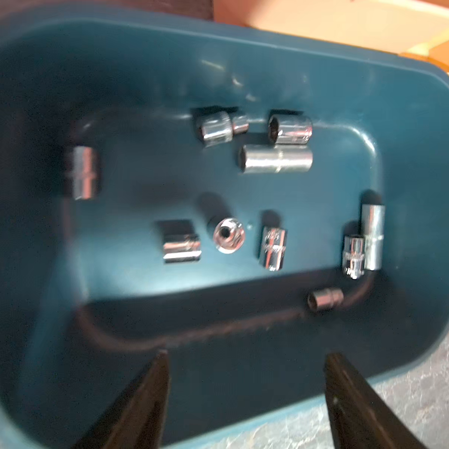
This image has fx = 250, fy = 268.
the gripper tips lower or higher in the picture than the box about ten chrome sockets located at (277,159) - lower
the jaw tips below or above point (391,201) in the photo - below
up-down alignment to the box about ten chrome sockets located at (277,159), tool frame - 1.9 inches up
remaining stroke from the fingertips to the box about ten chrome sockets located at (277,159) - 4.0 inches
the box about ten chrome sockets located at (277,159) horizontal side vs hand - right
